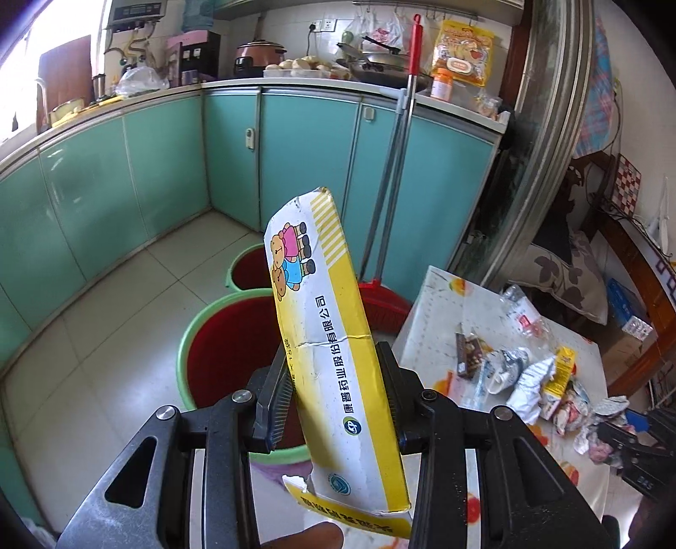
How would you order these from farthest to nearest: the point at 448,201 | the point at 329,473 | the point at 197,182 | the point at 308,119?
the point at 197,182
the point at 308,119
the point at 448,201
the point at 329,473

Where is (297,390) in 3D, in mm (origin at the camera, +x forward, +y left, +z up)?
(93, 14, -44)

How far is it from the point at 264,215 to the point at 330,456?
1187 mm

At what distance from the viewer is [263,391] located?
80 millimetres

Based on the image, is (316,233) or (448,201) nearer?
(316,233)

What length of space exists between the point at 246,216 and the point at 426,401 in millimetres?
1305

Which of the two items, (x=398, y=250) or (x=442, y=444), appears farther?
(x=398, y=250)

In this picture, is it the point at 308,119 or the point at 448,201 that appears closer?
the point at 448,201

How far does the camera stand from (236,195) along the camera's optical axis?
1.184m

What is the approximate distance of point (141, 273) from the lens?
0.972 meters

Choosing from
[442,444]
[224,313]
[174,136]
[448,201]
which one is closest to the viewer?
[442,444]

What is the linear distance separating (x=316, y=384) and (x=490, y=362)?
1.082 ft

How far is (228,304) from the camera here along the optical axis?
1.136ft

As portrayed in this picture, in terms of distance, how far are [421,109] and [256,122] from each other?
25.25 inches

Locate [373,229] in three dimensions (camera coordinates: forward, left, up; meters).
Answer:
(0.768, -0.124, 0.146)

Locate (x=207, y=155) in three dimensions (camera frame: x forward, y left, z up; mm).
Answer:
(1140, 659, 642)

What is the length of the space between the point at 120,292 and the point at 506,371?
1.330 metres

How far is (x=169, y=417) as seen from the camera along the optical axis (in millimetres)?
61

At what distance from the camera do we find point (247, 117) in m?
0.876

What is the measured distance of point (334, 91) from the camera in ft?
2.207

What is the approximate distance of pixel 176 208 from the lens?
1170mm

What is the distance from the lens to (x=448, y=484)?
40 mm

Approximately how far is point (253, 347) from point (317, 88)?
79.9cm
